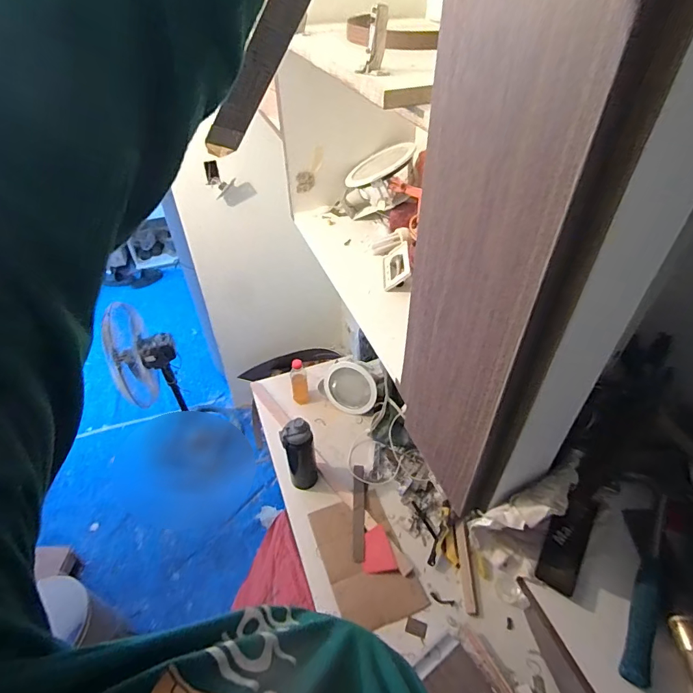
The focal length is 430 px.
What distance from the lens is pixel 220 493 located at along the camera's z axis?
2.262 m

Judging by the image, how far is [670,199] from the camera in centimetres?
29.9

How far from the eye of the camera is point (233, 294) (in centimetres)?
215.1

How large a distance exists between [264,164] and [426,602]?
5.326ft

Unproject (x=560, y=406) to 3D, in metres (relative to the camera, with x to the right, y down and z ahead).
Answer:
(0.213, 0.060, 0.426)

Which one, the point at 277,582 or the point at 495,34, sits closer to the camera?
the point at 495,34

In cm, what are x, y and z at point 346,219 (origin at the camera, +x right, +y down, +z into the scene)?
(-0.1, -34.1, 114.8)

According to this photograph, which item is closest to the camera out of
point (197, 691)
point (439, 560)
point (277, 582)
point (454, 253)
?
point (197, 691)

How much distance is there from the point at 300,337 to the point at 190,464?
0.953 metres

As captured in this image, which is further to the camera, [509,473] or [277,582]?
[277,582]

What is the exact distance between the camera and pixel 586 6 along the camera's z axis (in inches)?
9.01

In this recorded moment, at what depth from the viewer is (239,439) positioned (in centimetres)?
249.1

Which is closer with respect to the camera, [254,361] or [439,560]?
[439,560]

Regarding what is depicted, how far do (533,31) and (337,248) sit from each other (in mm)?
774

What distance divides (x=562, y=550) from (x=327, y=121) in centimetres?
100.4

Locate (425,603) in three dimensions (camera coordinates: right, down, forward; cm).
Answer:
(19.2, 62.5, 104.0)

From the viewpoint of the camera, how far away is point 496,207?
1.119ft

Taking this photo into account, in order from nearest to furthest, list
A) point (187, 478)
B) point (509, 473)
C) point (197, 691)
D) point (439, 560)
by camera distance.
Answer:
point (197, 691) → point (509, 473) → point (439, 560) → point (187, 478)

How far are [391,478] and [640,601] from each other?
829 mm

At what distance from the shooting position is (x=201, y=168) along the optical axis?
168.2 cm

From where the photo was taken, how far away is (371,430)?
1.362m

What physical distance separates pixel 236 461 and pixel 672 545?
2.189 metres

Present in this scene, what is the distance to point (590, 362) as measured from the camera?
15.23 inches
